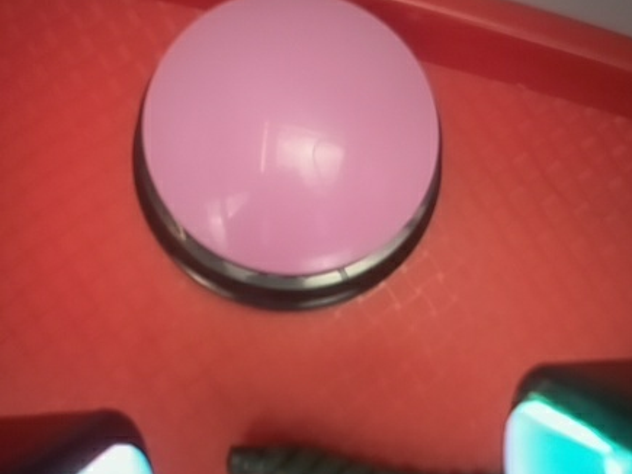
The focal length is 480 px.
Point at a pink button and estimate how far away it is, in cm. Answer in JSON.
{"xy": [291, 137], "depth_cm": 10.7}
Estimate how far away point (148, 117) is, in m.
0.11
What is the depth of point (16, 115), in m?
0.13
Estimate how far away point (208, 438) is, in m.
0.13
